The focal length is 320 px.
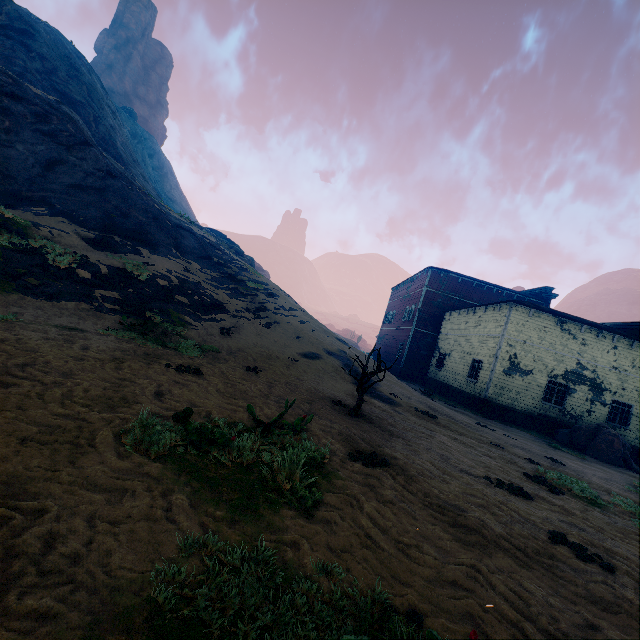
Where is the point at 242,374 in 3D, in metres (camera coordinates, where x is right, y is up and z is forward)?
(-2.26, -1.59, 9.34)

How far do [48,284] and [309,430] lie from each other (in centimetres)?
991

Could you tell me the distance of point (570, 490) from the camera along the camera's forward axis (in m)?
7.71

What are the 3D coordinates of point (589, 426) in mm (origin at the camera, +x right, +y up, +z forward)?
(14344, -5668, 17031)

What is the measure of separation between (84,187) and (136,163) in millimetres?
19522

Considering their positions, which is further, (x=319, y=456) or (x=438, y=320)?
(x=438, y=320)

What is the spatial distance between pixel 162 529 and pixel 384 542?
2.13m

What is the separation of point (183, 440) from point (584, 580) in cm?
512

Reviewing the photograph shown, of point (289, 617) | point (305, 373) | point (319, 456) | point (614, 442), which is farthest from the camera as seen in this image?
point (614, 442)

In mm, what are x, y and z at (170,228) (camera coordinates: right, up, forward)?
(-9249, 5661, 19797)

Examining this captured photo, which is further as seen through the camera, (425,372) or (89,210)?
(425,372)

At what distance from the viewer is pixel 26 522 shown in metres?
2.21

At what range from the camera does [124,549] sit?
7.31 ft

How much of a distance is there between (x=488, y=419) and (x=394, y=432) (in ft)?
44.1

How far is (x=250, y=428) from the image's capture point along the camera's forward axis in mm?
5211

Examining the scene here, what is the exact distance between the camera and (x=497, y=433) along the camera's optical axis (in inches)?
526

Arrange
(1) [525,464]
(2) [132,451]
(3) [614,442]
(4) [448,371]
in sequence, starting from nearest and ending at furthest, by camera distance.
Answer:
1. (2) [132,451]
2. (1) [525,464]
3. (3) [614,442]
4. (4) [448,371]

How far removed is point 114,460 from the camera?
3.22m

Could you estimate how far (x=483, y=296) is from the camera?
30953 mm

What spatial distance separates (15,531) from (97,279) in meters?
11.9

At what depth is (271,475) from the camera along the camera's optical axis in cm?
382

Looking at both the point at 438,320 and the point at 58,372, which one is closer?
the point at 58,372

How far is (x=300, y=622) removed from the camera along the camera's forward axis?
2.07m
